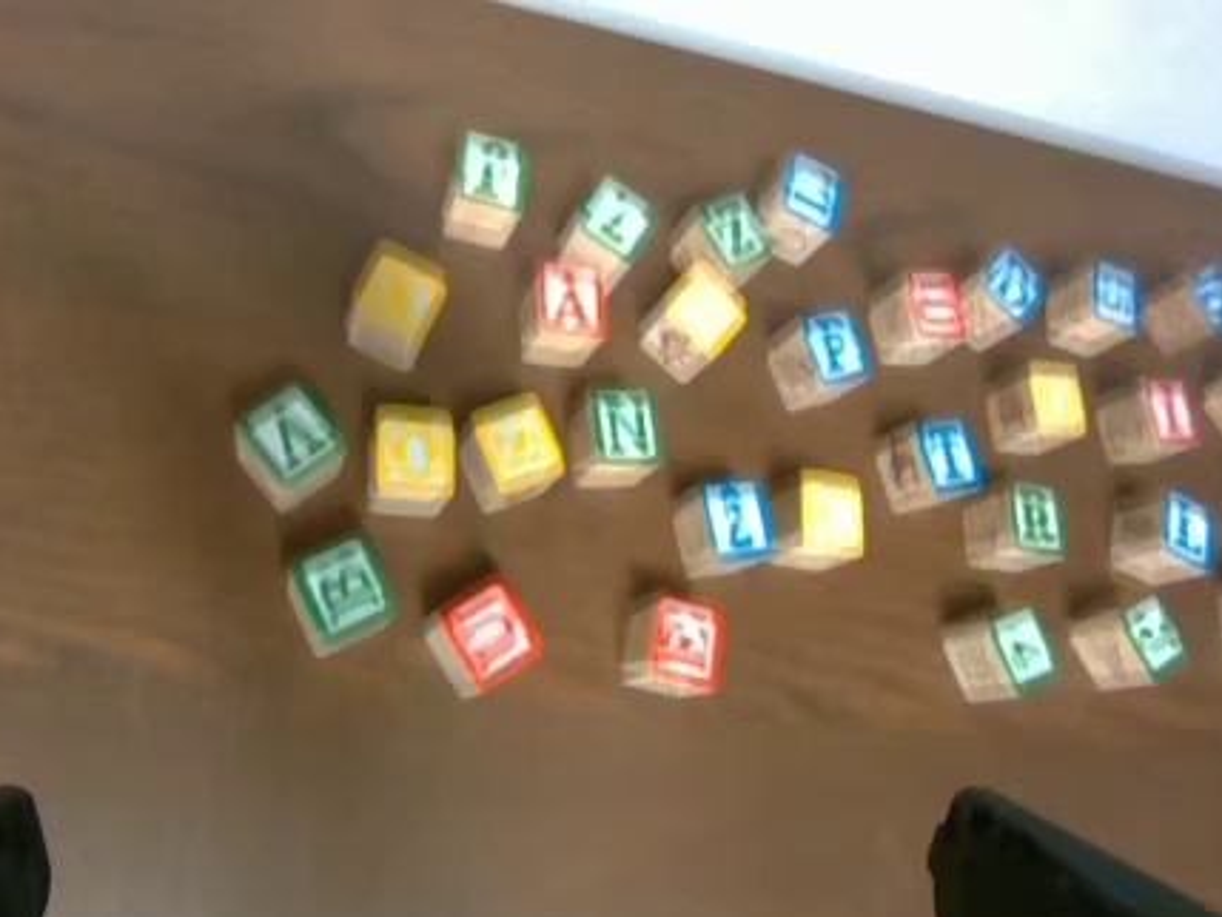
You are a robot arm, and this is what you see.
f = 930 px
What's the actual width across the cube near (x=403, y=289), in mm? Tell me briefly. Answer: Somewhere near 33 mm.
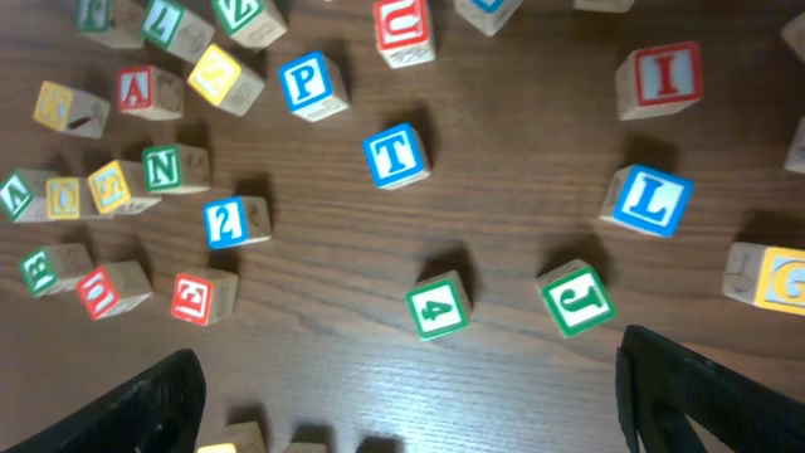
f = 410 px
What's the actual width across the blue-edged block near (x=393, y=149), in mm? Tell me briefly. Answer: Somewhere near 32 mm.
